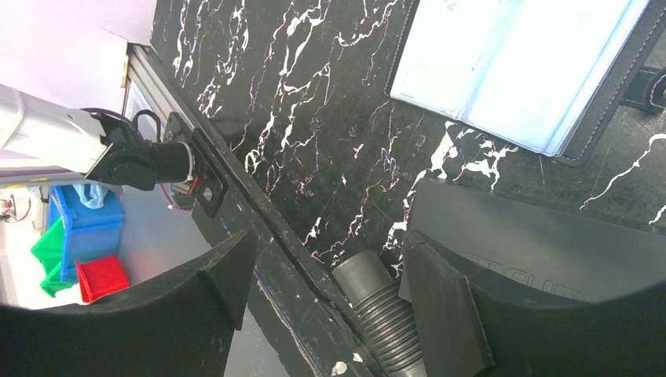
Question: Which is nearer to the camera, would you say: pixel x=182, y=129 or pixel x=416, y=129? Tell me briefly.
Answer: Of pixel x=182, y=129 and pixel x=416, y=129, the camera is closer to pixel x=416, y=129.

Question: Is pixel x=173, y=174 further away from the camera than pixel x=226, y=342? Yes or no?
Answer: yes

Question: What depth would a depth sensor at the camera report for pixel x=239, y=241? Answer in mm. Tell me briefly.
Answer: In this image, the depth of pixel x=239, y=241 is roughly 125mm.

Question: If I'm looking through this camera, how far away is pixel x=163, y=201? Answer in mm. Tell me briefly.
Answer: The camera sees pixel x=163, y=201 at a depth of 633mm.

Question: What depth does the camera see pixel x=137, y=106 at? Answer in mm. Tell me briefly.
Answer: Pixel x=137, y=106 lies at roughly 685mm from the camera.

Question: How long would a straight line from pixel x=182, y=129 to pixel x=416, y=129 be? Answer in mm. Tell me briefly.
Answer: The Euclidean distance from pixel x=182, y=129 to pixel x=416, y=129 measures 415mm.

Question: Using depth, how far is pixel x=163, y=201 from pixel x=173, y=174? Answer in mm. Tell me briefly.
Answer: Pixel x=173, y=174 lies at a distance from pixel x=163, y=201 of about 161mm.

